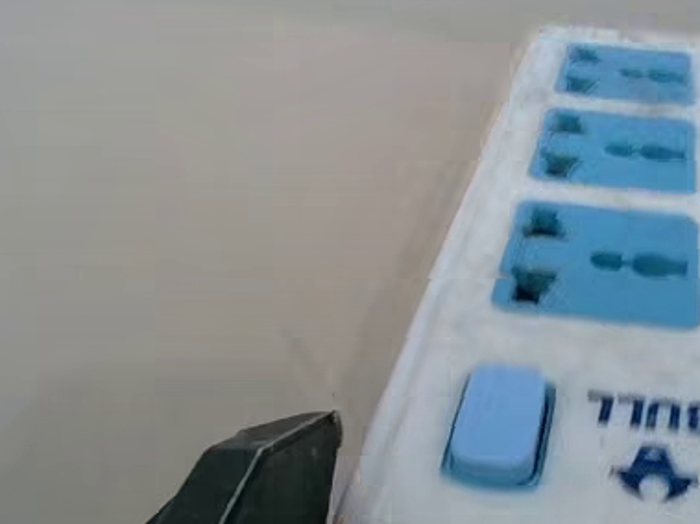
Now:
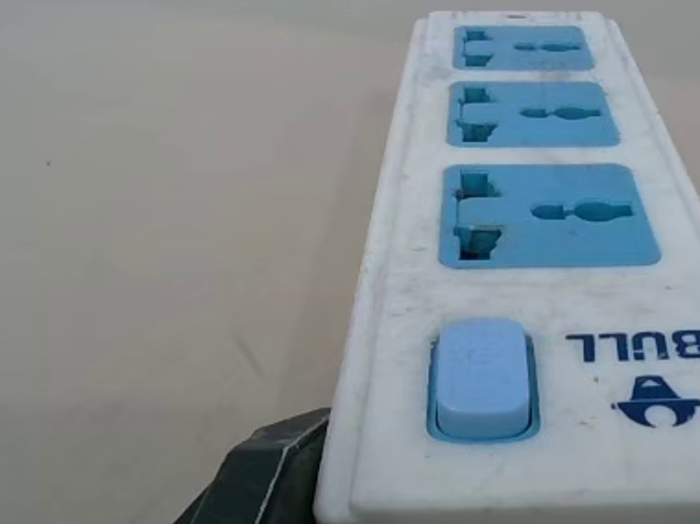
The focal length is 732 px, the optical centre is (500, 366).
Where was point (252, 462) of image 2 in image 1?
on the gripper
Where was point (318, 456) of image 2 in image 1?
on the gripper
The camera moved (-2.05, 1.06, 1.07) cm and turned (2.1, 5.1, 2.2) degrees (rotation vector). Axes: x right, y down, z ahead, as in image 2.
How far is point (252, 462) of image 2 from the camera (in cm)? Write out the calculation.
Match in image 1: it moves with the camera, so can't triangulate
Estimated depth ≈ 7.4 cm
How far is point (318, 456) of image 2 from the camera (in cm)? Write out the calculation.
Match in image 1: it moves with the camera, so can't triangulate
Estimated depth ≈ 8.2 cm
